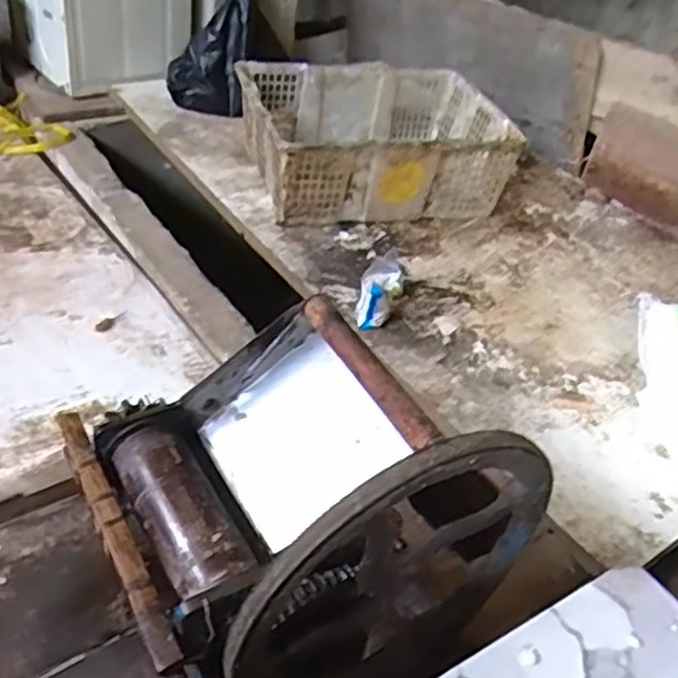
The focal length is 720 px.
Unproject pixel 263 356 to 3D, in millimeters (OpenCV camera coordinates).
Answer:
(-62, 14, 590)

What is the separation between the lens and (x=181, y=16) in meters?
1.589

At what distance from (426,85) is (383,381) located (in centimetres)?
116.9

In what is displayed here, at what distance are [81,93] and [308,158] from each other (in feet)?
2.211

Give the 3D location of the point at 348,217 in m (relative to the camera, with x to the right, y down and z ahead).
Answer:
(0.018, -0.218, 1.295)

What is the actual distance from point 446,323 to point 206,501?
0.665 m

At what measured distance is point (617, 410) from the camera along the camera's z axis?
3.303 ft

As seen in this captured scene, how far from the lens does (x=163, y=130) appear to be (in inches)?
58.41

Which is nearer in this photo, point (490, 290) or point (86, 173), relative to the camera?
point (490, 290)

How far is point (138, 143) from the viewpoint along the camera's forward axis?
1.634 metres

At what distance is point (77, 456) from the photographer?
54.6 centimetres

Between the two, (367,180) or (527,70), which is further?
(527,70)

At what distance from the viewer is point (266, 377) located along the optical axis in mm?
602

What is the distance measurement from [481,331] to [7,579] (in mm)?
721

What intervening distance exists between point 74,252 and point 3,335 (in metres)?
0.223

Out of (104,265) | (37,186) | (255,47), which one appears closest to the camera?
(104,265)

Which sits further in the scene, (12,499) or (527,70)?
(527,70)

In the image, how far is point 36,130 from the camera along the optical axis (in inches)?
58.05

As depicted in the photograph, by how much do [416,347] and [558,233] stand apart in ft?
1.667

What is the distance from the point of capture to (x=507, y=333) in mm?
1122

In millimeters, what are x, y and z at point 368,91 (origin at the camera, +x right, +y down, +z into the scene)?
(61, -509, 1488)

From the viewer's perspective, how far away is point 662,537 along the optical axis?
2.740 feet

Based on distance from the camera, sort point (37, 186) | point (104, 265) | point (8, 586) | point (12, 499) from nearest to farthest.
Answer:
point (8, 586) < point (12, 499) < point (104, 265) < point (37, 186)
